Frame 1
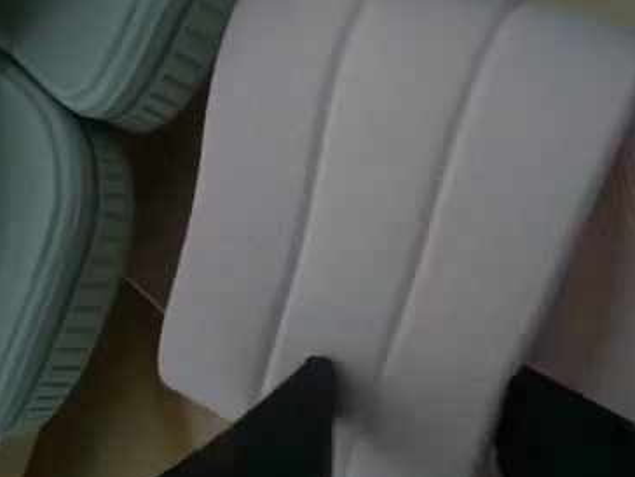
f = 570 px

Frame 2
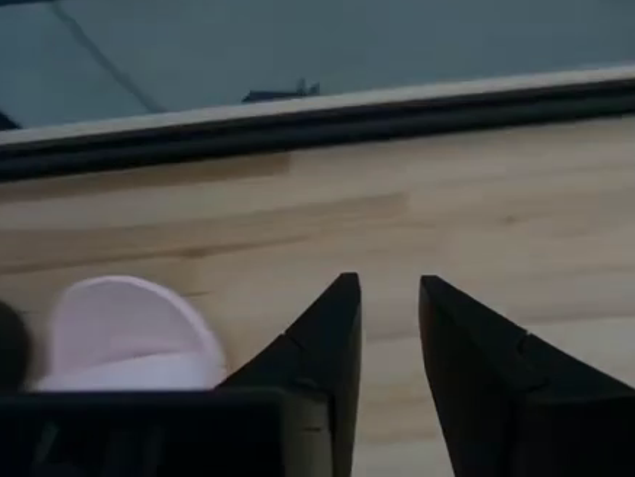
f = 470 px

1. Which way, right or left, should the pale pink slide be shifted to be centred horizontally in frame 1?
left
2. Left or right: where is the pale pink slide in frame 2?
left
